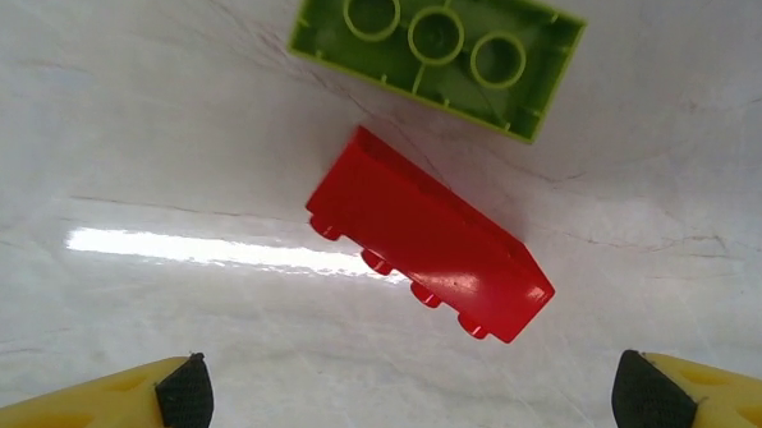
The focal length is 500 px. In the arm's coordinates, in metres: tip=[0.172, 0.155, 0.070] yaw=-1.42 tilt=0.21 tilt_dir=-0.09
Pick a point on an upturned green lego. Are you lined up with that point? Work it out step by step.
Upturned green lego: pixel (437, 27)
Spot straight below the gripper: (402, 291)
Gap right in the image ~ 0.010 m
Gap up in the image ~ 0.065 m
Image right, in the arm's axes = (cos(yaw), sin(yaw)) = (cos(-1.42), sin(-1.42)) = (0.150, -0.989)
Image up, in the arm's axes = (-sin(yaw), cos(yaw)) = (0.989, 0.150)
Move = gap right * image right + gap up * image up = 0.010 * (0.150, -0.989) + 0.065 * (0.989, 0.150) = (0.066, 0.000) m
Target = tip + move = (0.172, 0.155) + (0.066, 0.000) = (0.238, 0.155) m
Length of the move = sqrt(0.066**2 + 0.000**2) = 0.066 m
Lined up (within 0.02 m)? 0.066 >= 0.02, so no
